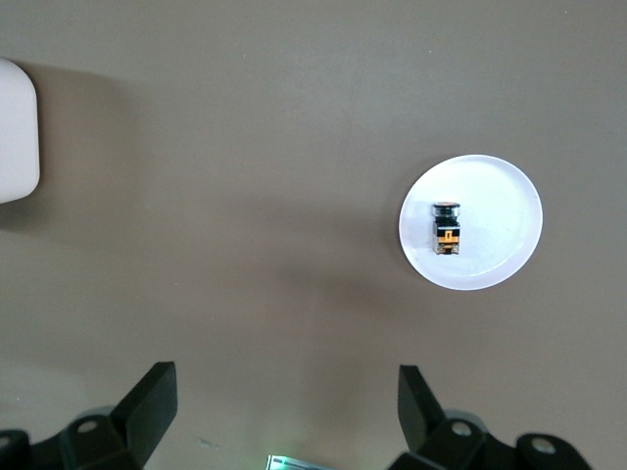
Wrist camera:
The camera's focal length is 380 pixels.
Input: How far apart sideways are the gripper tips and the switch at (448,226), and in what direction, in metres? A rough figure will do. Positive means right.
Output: +0.18
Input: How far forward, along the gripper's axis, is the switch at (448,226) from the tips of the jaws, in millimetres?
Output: 329
